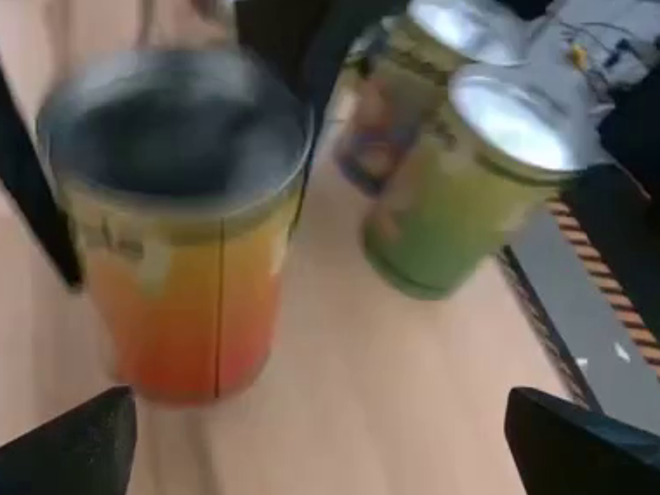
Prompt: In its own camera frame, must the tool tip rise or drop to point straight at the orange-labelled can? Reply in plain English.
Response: To aim directly at the orange-labelled can, the end effector must shift, in its own camera frame, up.

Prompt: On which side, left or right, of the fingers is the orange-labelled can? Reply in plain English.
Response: Relative to the end effector, the orange-labelled can falls on the left.

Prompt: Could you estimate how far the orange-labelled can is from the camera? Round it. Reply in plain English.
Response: The orange-labelled can sits 14 centimeters from the camera.

